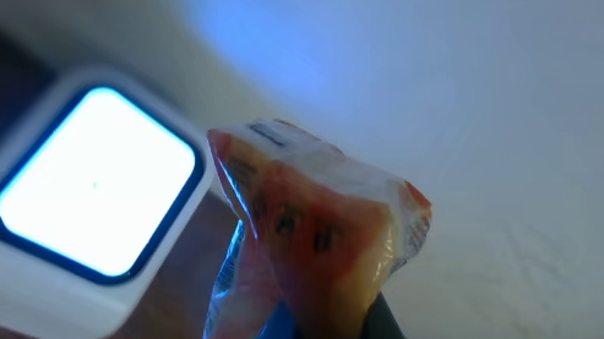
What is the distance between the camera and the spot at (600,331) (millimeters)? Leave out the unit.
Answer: 317
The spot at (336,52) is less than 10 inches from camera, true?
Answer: yes
